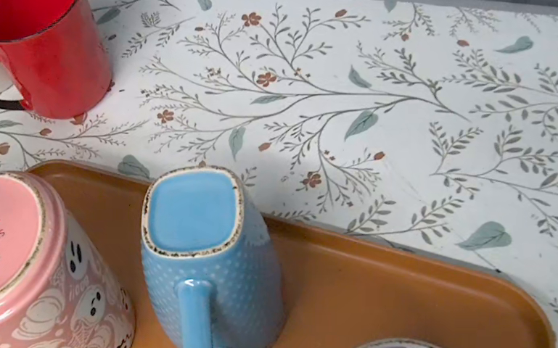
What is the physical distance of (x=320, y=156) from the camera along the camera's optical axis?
1.255ft

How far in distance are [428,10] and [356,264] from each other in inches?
9.47

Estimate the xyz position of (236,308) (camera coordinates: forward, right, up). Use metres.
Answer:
(0.240, -0.023, -0.064)

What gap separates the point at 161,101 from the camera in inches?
16.83

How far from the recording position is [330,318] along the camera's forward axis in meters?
0.303

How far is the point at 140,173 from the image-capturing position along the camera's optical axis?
384 mm

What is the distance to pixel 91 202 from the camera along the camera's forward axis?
0.365 metres

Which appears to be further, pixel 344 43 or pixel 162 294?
pixel 344 43

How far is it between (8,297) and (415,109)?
314mm

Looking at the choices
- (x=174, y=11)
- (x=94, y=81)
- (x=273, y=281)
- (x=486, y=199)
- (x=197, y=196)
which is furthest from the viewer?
(x=174, y=11)

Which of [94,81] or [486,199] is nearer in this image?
[486,199]

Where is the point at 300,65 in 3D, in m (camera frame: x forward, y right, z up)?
(0.438, 0.014, 0.083)

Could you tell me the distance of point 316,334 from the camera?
0.975 feet

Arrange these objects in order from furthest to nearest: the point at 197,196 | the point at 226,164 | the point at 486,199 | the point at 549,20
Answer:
1. the point at 549,20
2. the point at 226,164
3. the point at 486,199
4. the point at 197,196

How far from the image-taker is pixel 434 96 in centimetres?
40.8

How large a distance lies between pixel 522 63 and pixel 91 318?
0.360 metres

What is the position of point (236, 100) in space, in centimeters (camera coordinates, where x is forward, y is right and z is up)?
(42.2, -4.0, 5.6)

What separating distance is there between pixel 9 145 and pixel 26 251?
244 mm

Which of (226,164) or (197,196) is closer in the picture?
(197,196)

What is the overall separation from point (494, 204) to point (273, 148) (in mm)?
155

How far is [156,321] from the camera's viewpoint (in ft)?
1.003

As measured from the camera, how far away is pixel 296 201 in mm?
360
